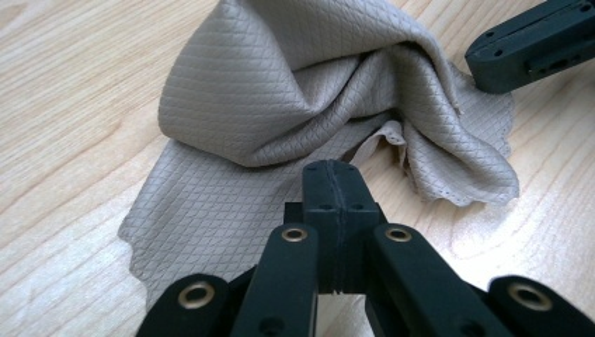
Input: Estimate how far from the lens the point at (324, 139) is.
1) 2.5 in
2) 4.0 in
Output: 2)
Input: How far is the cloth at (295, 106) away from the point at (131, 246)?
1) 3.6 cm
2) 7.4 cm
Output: 2)
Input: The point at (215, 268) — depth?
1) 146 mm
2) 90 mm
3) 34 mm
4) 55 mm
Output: 2)
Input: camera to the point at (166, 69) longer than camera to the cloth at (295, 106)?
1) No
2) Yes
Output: 2)
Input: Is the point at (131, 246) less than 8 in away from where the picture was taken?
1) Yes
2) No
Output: 1)
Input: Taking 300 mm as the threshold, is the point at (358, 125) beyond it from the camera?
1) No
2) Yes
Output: 1)
